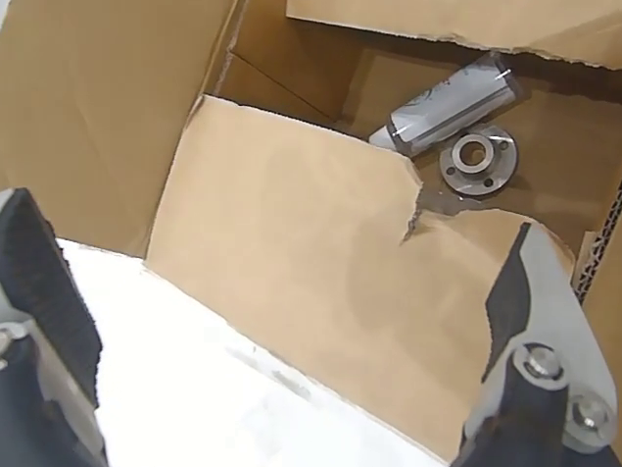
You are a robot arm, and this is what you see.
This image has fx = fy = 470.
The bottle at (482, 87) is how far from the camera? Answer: Around 32.7 centimeters.
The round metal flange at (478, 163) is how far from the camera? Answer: Around 35.7 centimeters.
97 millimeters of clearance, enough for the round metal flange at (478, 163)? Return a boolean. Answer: True
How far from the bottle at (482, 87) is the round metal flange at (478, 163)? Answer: 5.9 centimeters
